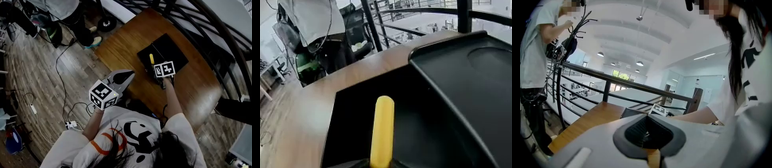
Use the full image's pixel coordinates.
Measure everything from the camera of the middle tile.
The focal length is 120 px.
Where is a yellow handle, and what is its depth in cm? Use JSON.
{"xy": [382, 141], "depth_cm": 10.1}
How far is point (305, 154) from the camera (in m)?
0.177
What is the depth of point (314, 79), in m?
0.769
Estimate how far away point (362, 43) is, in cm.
156.8
